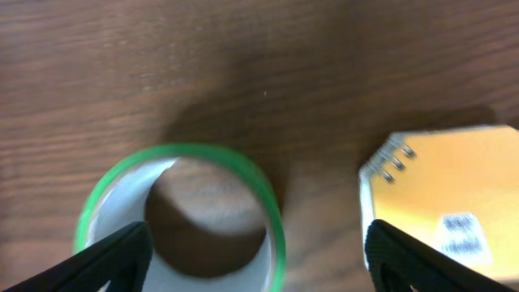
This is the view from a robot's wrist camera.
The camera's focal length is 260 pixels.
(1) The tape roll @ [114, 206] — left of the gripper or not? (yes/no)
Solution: Yes.
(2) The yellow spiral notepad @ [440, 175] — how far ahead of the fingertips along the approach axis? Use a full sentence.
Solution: Counting only the direction the gripper points, the yellow spiral notepad @ [440, 175] is ahead of the jaw tips by 4.6 centimeters.
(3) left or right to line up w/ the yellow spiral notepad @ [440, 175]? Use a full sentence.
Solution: In this image, the yellow spiral notepad @ [440, 175] sits on the gripper's right.
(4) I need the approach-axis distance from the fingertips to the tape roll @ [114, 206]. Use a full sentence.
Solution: Along where the gripper points, the separation between its tips and the tape roll @ [114, 206] is 3.3 centimeters.
